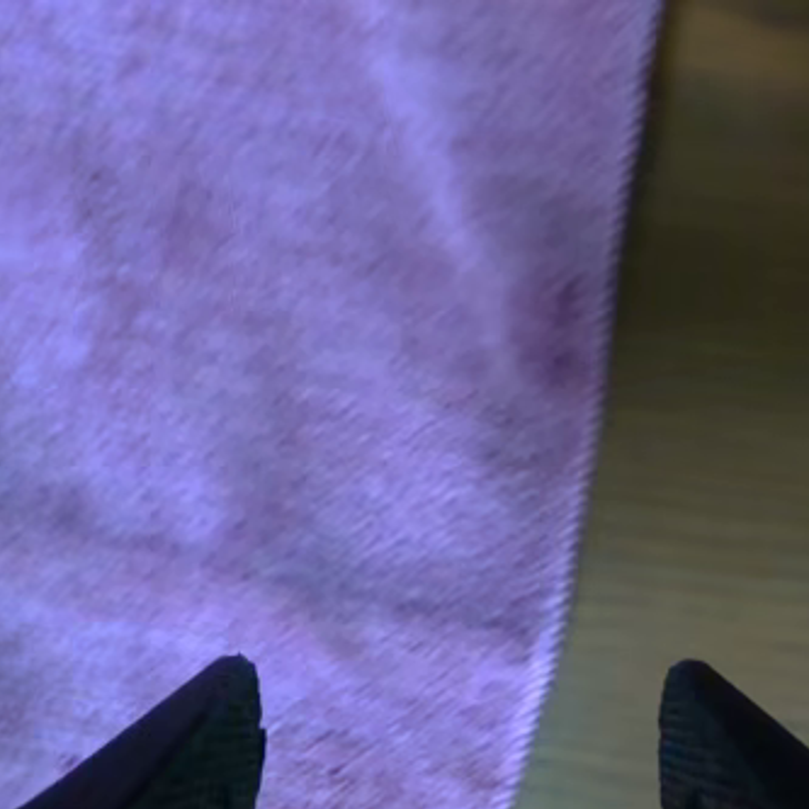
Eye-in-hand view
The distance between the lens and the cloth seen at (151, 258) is 15.8 cm.
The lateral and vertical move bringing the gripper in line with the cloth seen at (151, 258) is 6.1 cm to the left and 3.8 cm up.
